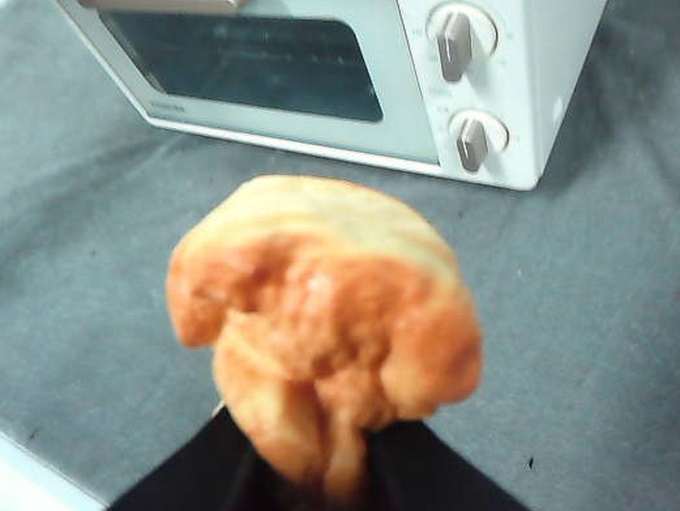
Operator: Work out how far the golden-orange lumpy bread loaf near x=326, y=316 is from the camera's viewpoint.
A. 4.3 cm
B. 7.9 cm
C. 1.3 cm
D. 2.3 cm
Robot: B
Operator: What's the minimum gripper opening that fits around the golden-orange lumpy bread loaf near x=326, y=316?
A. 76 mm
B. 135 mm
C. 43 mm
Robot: C
